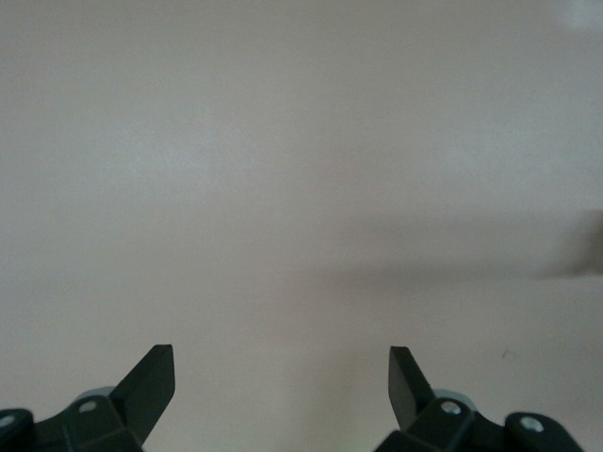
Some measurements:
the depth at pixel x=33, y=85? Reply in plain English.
The estimated depth of pixel x=33, y=85 from the camera is 601 mm.
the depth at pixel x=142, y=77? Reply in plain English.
The estimated depth of pixel x=142, y=77 from the camera is 604 mm.
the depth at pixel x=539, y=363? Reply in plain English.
The estimated depth of pixel x=539, y=363 from the camera is 679 mm.
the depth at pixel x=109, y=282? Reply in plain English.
The estimated depth of pixel x=109, y=282 from the camera is 644 mm.
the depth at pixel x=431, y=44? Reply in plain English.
The estimated depth of pixel x=431, y=44 from the camera is 607 mm.
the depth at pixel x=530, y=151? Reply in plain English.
The estimated depth of pixel x=530, y=151 from the camera is 632 mm.
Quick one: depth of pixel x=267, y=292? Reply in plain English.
Relative to the camera, pixel x=267, y=292 sits at a depth of 652 mm.
